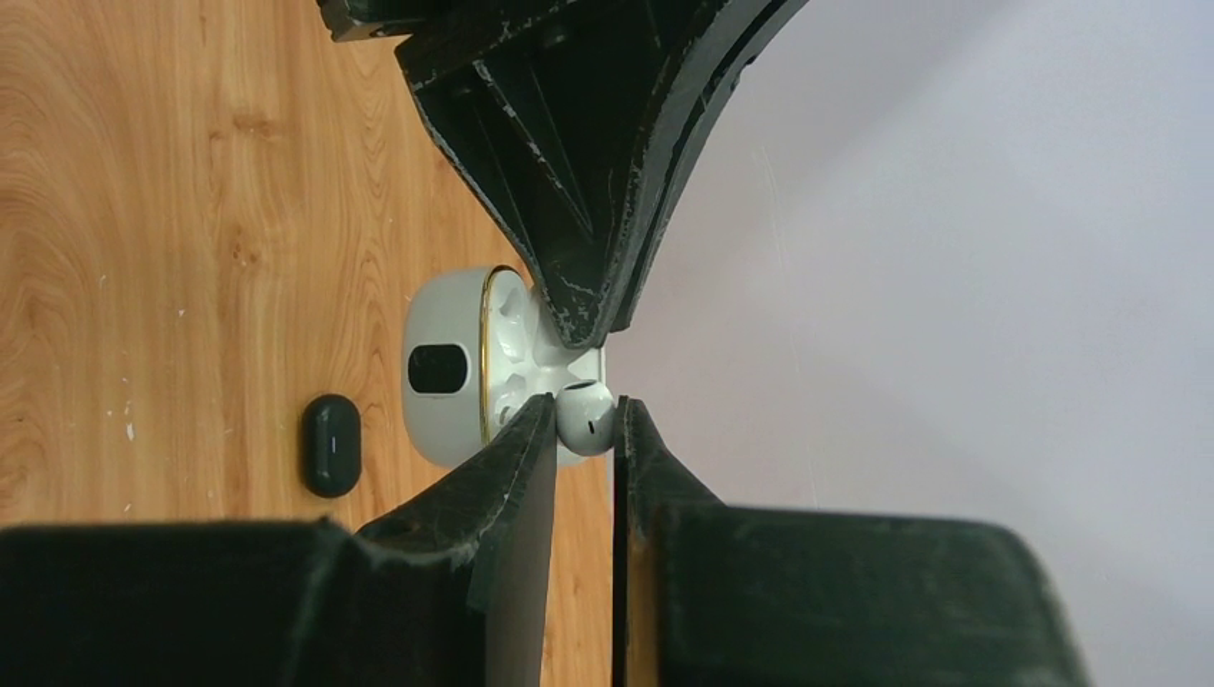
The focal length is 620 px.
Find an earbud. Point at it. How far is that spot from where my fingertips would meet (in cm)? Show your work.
Where the fingertips would meet: pixel (576, 414), depth ≈ 14.9 cm
Earbud: pixel (583, 400), depth ≈ 14.1 cm
Forward = object depth − fingertip depth = 14.1 − 14.9 = -0.8 cm
Right of the fingertips ≈ 0.2 cm
Down from the fingertips ≈ -0.4 cm
Straight-line distance = √(forward² + right² + down²) = √((-0.8)² + 0.2² + (-0.4)²) = 0.9 cm
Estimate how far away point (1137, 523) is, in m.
0.50
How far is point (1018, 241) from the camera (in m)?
0.55
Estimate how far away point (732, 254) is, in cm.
67.8
